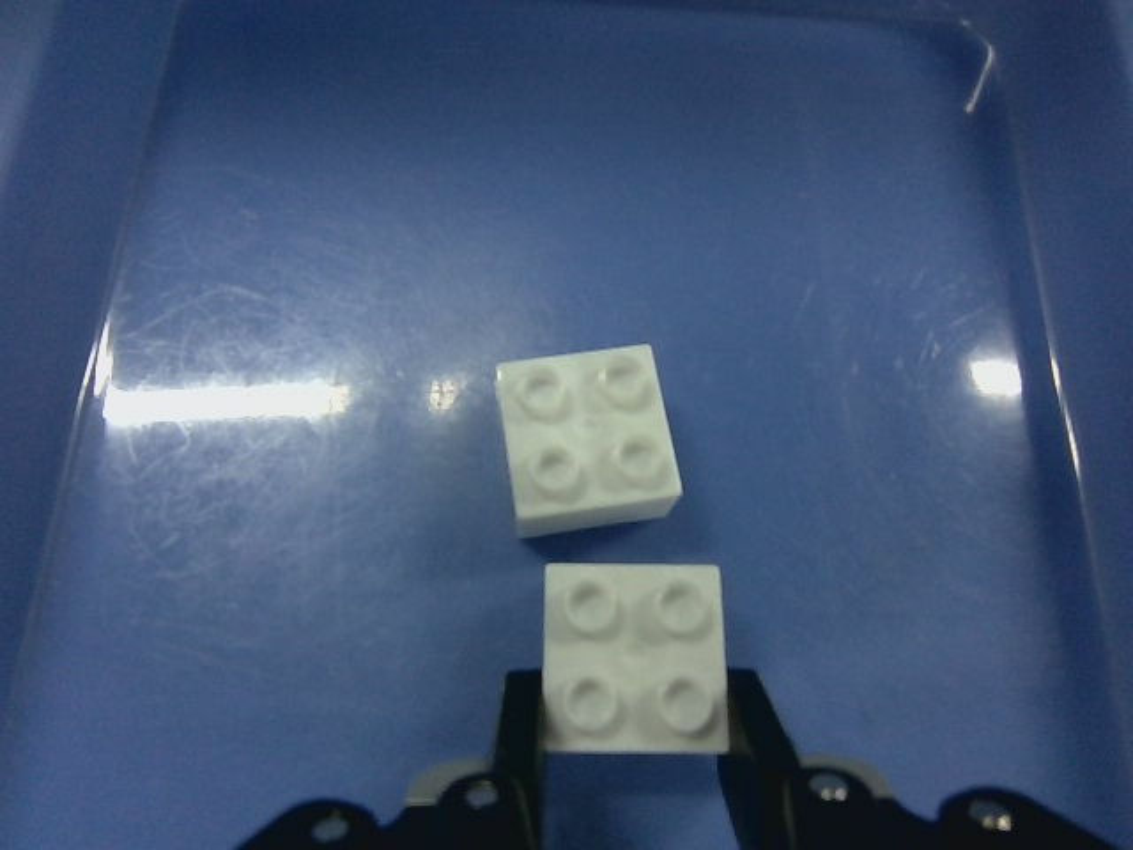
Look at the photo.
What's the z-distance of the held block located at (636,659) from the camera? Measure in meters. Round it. From the viewpoint of this photo, the held block located at (636,659) is 0.14 meters away.
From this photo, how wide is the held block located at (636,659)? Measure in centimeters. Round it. The width of the held block located at (636,659) is 3 centimeters.
